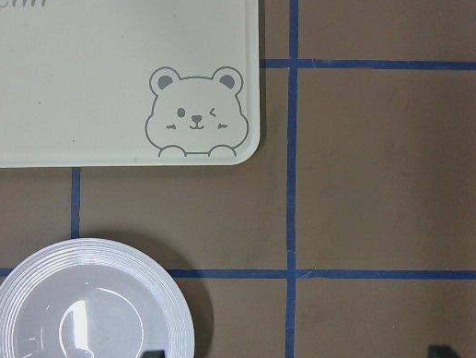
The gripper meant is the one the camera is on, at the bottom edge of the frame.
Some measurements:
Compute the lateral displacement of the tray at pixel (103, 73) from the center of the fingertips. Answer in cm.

Left: 19.2 cm

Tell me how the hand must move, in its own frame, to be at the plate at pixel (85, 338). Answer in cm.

Left: 21.3 cm; down: 13.0 cm; forward: 31.0 cm

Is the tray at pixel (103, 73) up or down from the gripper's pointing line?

Up

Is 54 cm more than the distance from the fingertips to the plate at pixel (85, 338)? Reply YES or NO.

YES

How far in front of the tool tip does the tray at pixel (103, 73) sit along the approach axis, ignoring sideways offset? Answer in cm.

~34.3 cm

